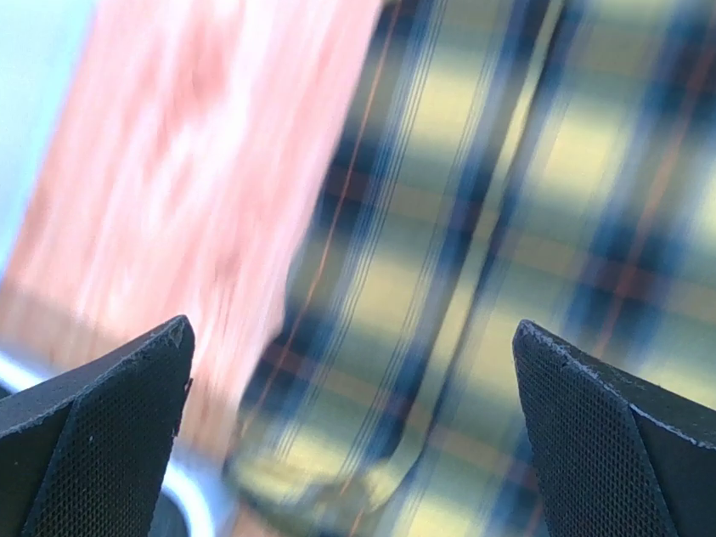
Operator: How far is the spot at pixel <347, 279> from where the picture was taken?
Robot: 0.407 meters
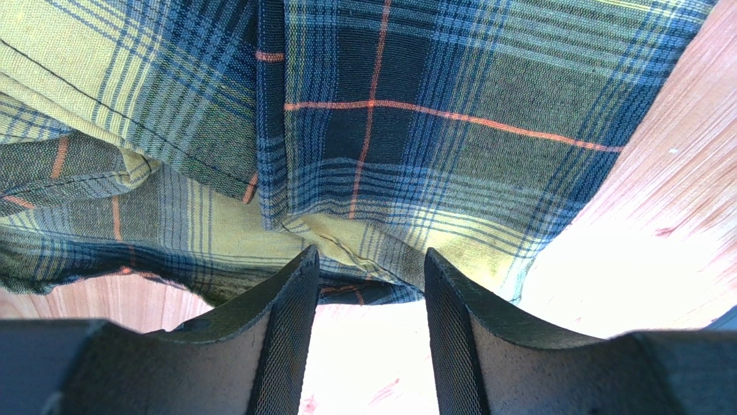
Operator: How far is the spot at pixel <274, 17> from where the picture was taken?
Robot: 0.099 meters
